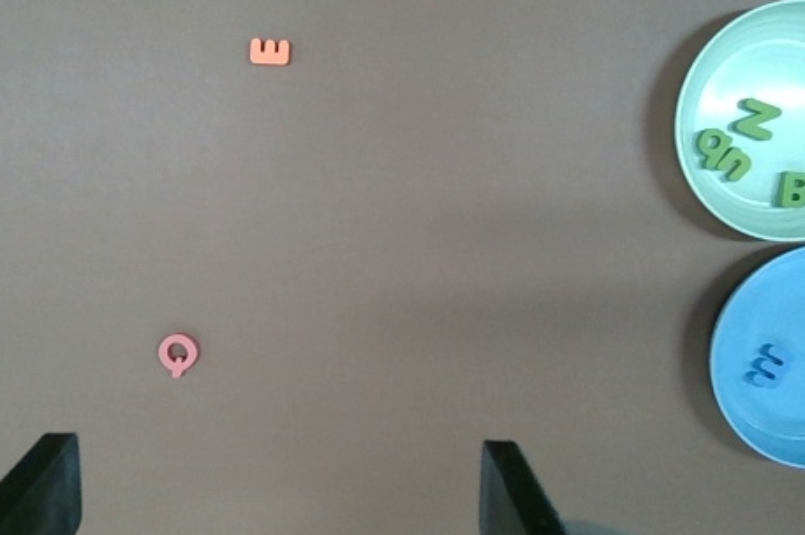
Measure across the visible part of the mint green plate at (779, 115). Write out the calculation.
Real size ≈ 19.4 cm
Edges: (778, 2), (778, 240)
Size in the image = 240 - 2 = 238 px
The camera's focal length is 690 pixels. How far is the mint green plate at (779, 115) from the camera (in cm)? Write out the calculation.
Distance = focal length · real size / size in the image = 690 · 19.4 / 238 = 56.2 cm
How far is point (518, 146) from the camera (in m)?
0.580
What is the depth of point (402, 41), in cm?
57.3
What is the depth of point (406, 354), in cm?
59.7
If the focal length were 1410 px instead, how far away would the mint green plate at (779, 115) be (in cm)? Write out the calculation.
Distance = focal length · real size / size in the image = 1410 · 19.4 / 238 = 114.9 cm
